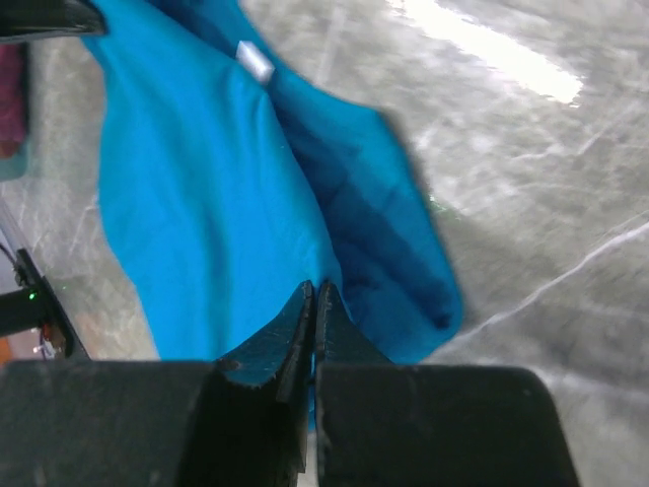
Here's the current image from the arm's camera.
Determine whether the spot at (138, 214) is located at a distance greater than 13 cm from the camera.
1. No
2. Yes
2
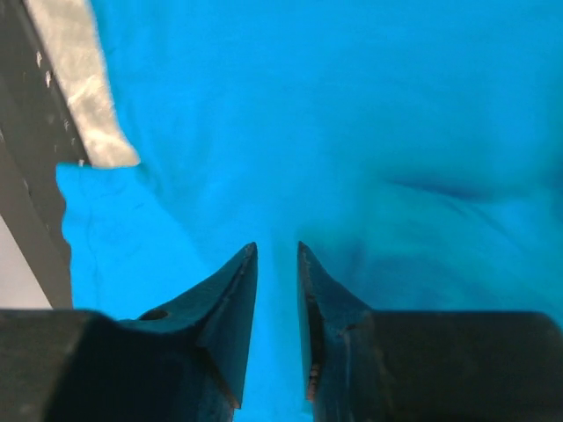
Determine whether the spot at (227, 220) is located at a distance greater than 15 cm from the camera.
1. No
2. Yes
2
